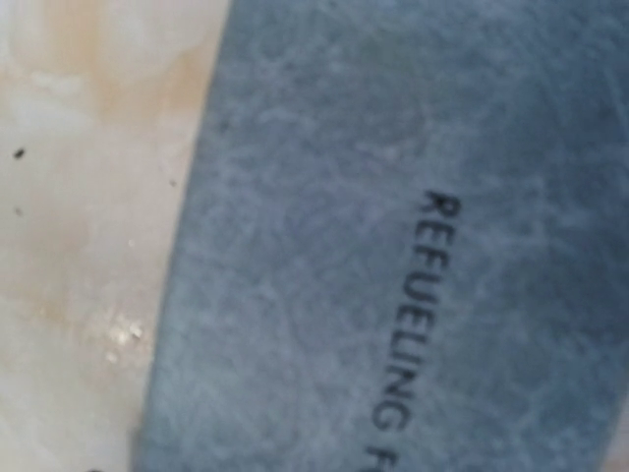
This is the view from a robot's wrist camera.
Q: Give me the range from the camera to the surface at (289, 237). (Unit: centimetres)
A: ~6.2cm
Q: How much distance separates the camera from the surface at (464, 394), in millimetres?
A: ~62mm
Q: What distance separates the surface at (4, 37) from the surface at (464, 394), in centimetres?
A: ~11.7cm
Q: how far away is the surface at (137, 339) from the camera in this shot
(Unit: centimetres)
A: ~10.0cm
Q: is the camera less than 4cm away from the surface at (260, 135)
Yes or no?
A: no
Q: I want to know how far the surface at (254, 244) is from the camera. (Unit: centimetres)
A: ~6.2cm
